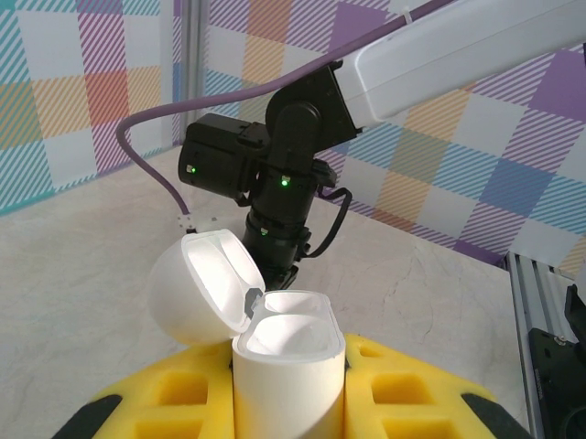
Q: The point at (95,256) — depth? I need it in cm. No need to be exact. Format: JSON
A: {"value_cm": 47}
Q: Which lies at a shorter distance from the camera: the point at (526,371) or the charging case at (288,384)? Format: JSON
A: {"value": "charging case at (288,384)"}
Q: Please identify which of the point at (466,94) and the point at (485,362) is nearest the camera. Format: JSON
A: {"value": "point at (485,362)"}
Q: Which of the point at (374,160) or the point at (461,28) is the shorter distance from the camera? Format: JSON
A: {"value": "point at (461,28)"}
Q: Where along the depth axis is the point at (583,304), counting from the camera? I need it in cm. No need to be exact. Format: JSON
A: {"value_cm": 36}
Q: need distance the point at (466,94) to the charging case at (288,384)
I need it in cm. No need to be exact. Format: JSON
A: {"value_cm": 67}
